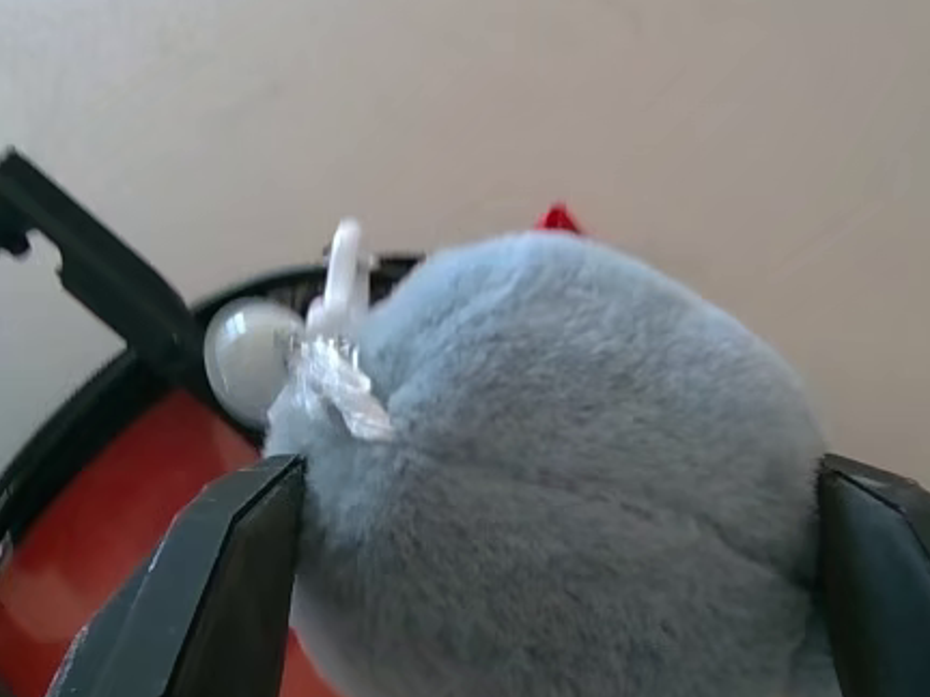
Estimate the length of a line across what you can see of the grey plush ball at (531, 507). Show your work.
True size ≈ 7.0 cm
Opposite edges: (307, 510), (815, 505)
Size in the image = √((815 - 307)² + (510 - 505)²) = 508 px
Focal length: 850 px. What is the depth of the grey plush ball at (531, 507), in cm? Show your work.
Distance = focal length × true size / size in the image = 850 × 7.0 / 508 = 11.7 cm
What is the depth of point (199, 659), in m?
0.081
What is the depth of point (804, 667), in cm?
11.6
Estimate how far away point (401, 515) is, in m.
0.113
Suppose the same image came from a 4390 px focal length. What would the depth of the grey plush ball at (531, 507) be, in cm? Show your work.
Distance = focal length × true size / size in the image = 4390 × 7.0 / 508 = 60.5 cm
